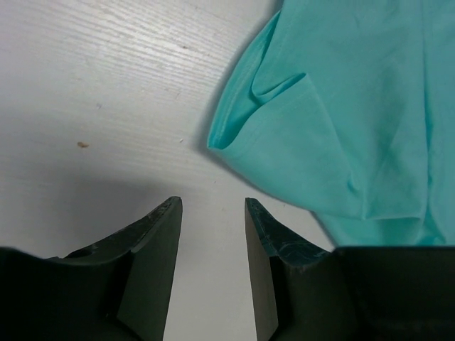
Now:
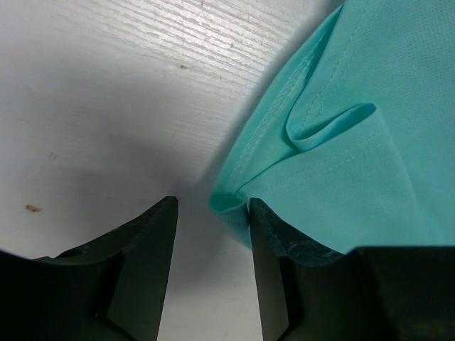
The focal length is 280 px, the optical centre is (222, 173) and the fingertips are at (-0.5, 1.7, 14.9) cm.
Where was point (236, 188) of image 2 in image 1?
[223, 130]
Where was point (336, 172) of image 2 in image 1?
[285, 118]
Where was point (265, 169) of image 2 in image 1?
[239, 117]
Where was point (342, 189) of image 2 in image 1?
[289, 132]
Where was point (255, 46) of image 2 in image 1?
[229, 35]
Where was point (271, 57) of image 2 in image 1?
[239, 42]
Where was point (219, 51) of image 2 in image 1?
[207, 38]
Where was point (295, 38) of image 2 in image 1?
[253, 30]
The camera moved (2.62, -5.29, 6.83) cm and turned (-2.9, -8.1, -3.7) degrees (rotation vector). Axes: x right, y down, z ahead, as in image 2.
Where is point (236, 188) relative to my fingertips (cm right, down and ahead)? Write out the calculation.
In image 1: (223, 130)
Lens distortion: small
With the camera's turn undone = (223, 130) rotated by (2.9, 8.1, 3.7) degrees = (266, 116)
Shift in y = 116 - 188 = -72 px
Pixels from centre = 116 - 173 = -57 px
Depth = (focal length * move down - pixels from centre * move ahead) / shift = (280 * (-5.29) - (-57) * 6.83) / (-72) = (-1481.2 - (-389.31)) / (-72) = -1091.89 / (-72) = 15.2 cm
Right of the camera = (x - centre x) * depth / focal length = (236 - 222) * 15.2 / 280 = 0.8 cm
Down from the camera = (y - centre y) * depth / focal length = (188 - 173) * 15.2 / 280 = 0.8 cm
From the fingertips = (right, down, depth) - fingertips = (0.8, 0.8, 15.2) - (-0.5, 1.7, 14.9) = (1.3, -0.9, 0.3) cm
If I closed now, would that point be between the fingertips? maybe
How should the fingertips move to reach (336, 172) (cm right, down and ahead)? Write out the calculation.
In image 1: (285, 118)
Lens distortion: small
With the camera's turn undone = (285, 118) rotated by (2.9, 8.1, 3.7) degrees = (333, 106)
Shift in y = 106 - 172 = -66 px
Pixels from centre = 106 - 173 = -67 px
Depth = (focal length * move down - pixels from centre * move ahead) / shift = (280 * (-5.29) - (-67) * 6.83) / (-66) = (-1481.2 - (-457.61)) / (-66) = -1023.59 / (-66) = 15.5 cm
Right of the camera = (x - centre x) * depth / focal length = (336 - 222) * 15.5 / 280 = 6.3 cm
Down from the camera = (y - centre y) * depth / focal length = (172 - 173) * 15.5 / 280 = -0.1 cm
From the fingertips = (right, down, depth) - fingertips = (6.3, -0.1, 15.5) - (-0.5, 1.7, 14.9) = (6.8, -1.8, 0.6) cm
If I closed now, would that point be between the fingertips? no
